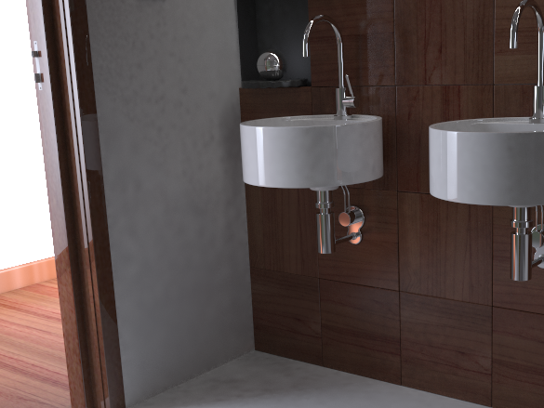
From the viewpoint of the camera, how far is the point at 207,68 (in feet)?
8.98

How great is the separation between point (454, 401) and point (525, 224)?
0.69 meters

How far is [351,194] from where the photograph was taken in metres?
2.62

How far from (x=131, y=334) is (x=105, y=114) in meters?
0.68

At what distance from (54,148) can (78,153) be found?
0.25 feet

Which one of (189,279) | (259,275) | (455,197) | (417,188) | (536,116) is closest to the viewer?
(455,197)

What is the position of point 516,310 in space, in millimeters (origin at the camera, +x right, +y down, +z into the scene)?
(697, 305, 2310)

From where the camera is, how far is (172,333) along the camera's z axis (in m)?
2.70

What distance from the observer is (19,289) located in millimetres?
4039

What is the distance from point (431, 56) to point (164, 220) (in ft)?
3.18

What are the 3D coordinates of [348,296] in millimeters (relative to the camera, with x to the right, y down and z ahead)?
(251, 303, 2696)

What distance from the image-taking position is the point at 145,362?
262 cm

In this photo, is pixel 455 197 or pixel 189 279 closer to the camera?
pixel 455 197

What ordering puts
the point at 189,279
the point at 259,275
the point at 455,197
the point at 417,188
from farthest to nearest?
the point at 259,275 > the point at 189,279 > the point at 417,188 > the point at 455,197

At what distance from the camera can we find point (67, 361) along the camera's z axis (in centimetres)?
259

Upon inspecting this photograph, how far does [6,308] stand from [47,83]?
5.48 ft

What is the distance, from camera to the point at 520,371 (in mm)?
2333

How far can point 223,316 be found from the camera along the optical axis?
9.45ft

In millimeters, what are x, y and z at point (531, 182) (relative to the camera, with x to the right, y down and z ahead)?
(582, -48, 1825)

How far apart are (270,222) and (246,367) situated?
1.68ft

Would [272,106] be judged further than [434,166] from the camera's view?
Yes

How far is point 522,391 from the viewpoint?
2338mm

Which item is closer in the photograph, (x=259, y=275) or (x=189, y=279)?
(x=189, y=279)
